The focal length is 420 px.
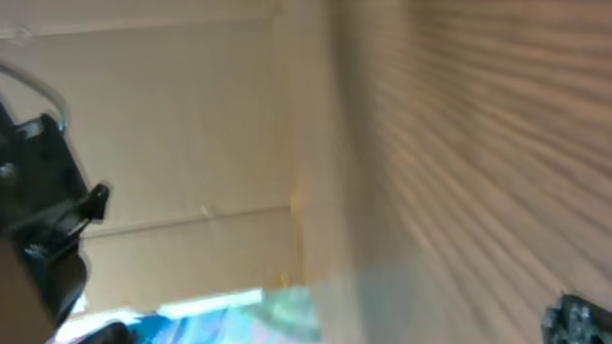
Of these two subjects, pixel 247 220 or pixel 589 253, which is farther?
pixel 247 220

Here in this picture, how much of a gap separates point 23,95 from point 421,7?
0.79 metres

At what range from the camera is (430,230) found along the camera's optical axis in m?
0.22

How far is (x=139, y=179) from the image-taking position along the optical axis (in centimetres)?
83.1

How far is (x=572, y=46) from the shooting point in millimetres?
108

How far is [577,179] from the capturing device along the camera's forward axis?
0.11 meters

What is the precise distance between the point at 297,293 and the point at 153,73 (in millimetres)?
580

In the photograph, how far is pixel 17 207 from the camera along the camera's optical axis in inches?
9.90

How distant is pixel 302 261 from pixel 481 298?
0.80 metres

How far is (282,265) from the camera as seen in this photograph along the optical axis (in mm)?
952

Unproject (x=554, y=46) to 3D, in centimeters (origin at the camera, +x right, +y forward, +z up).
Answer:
(7.0, 11.5, 3.5)

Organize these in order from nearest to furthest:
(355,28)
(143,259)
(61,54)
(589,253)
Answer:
1. (589,253)
2. (355,28)
3. (61,54)
4. (143,259)

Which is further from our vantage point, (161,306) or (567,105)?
(161,306)

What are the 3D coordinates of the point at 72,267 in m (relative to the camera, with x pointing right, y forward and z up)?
(-0.204, 0.371, -0.084)

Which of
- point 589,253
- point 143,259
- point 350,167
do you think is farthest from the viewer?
point 143,259

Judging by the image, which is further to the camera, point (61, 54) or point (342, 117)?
point (61, 54)

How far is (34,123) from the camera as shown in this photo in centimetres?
29.0

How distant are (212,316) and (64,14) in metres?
0.68

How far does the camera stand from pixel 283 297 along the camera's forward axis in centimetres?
99.5

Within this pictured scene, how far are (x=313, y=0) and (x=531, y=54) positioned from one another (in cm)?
33.8

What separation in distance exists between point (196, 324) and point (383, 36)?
89.9 centimetres

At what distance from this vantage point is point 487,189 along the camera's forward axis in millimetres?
158

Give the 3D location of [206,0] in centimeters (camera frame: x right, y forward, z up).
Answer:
(-17.3, 74.9, 30.0)
